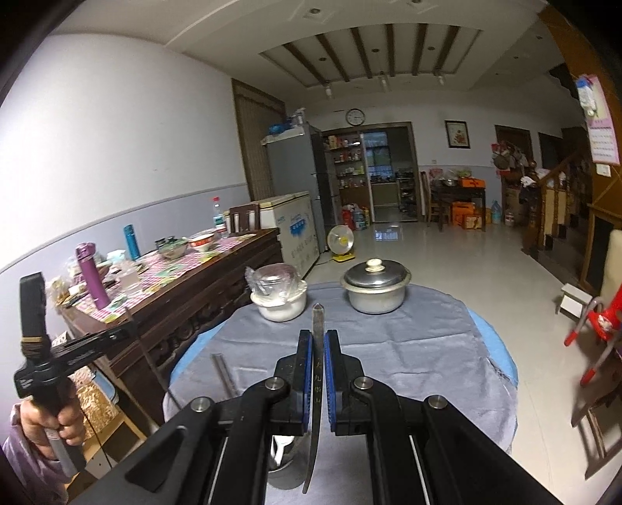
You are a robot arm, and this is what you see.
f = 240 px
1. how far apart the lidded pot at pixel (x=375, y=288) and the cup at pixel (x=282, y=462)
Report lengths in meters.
0.507 m
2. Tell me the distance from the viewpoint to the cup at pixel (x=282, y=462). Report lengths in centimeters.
23.8 cm
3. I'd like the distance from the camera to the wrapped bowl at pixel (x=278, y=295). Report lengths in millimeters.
693 mm
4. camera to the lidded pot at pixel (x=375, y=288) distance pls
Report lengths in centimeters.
64.9 cm
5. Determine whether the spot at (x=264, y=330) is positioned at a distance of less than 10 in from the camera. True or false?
false
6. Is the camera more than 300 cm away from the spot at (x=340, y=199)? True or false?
true
